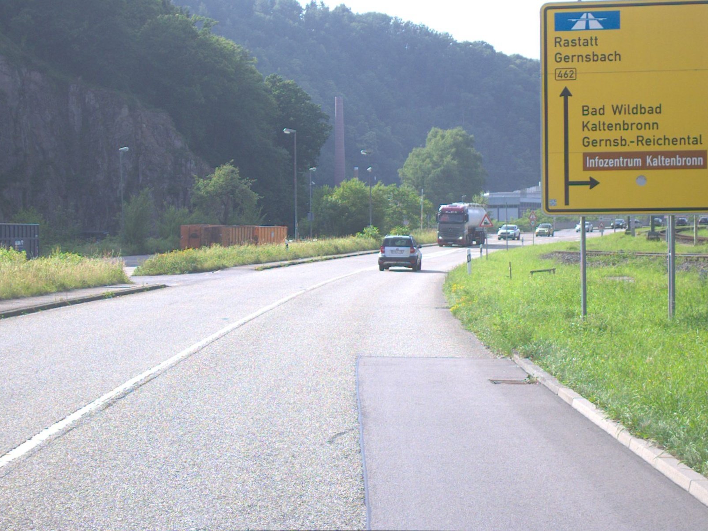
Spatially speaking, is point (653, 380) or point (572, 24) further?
point (572, 24)

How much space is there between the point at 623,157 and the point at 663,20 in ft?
6.47

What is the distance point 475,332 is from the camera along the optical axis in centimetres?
2627

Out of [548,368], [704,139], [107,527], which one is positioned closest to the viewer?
[107,527]

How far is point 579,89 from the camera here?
21.5 meters

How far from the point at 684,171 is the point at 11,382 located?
1015cm

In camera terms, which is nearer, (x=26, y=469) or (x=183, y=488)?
(x=183, y=488)

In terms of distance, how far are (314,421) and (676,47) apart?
34.5 ft

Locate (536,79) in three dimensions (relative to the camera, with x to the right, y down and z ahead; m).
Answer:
(2.60, -2.63, 21.60)

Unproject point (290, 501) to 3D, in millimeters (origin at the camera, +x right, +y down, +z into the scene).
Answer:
(-372, 1382, 8951)

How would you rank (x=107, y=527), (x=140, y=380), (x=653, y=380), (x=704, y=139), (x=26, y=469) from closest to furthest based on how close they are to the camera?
(x=107, y=527) < (x=26, y=469) < (x=653, y=380) < (x=140, y=380) < (x=704, y=139)

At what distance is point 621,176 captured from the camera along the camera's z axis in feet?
70.5

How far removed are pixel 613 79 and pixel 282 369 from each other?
676 centimetres

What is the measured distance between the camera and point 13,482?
9519 millimetres

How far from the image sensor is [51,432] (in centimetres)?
1196

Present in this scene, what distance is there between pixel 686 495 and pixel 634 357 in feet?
24.3

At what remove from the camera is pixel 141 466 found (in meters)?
10.4

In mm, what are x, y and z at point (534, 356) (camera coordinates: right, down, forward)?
(2282, 1144, 19238)

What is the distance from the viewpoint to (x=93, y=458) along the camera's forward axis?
418 inches

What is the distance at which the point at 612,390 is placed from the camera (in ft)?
47.1

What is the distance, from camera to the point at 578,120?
21573 millimetres

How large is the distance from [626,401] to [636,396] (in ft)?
1.29
